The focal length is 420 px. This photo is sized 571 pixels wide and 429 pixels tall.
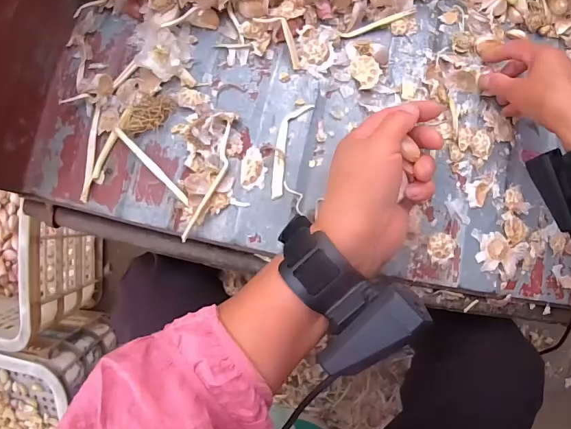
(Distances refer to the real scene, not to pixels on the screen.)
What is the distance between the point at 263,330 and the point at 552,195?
25.4 centimetres

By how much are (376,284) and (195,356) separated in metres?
0.174

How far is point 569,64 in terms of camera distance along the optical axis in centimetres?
26.9

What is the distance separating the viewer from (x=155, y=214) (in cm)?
32.2

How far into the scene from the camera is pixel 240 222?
1.059 ft

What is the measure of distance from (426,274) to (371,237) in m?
0.115

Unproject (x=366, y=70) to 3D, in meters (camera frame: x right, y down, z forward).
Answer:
(0.066, -0.122, 0.338)

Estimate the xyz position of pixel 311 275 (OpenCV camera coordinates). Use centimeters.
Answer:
(1.5, 3.5, 24.1)

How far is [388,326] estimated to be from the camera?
230 mm

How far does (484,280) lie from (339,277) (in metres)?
0.171

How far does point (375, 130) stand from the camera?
26.8 centimetres

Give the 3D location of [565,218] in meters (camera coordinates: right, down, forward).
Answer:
(0.228, 0.004, 0.292)

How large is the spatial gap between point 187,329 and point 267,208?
4.57 inches

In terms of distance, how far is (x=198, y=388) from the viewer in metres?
0.238

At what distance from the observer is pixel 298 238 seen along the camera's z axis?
0.831 ft

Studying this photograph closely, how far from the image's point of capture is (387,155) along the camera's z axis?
0.824 feet

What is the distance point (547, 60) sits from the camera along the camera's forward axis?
0.896ft
